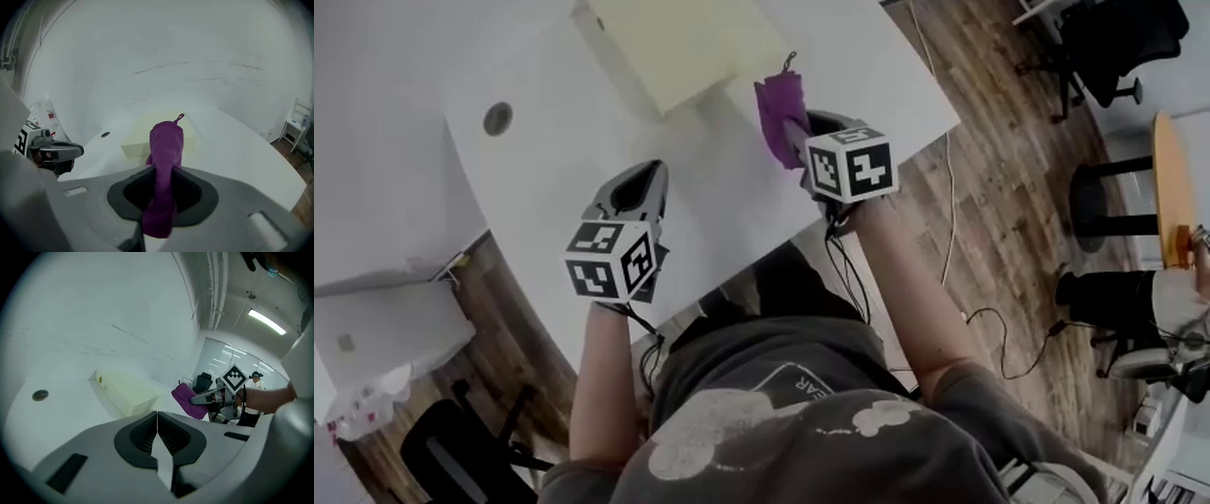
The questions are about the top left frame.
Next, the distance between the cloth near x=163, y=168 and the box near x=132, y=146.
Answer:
About 7.2 inches.
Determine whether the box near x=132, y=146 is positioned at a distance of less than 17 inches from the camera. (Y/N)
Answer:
Y
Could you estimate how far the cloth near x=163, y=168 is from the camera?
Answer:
Looks like 3.8 inches.
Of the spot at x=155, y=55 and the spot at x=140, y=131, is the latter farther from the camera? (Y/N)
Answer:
N
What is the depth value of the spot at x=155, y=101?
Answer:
Close to 19.6 inches.
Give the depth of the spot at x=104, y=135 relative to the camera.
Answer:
The depth is 19.5 inches.
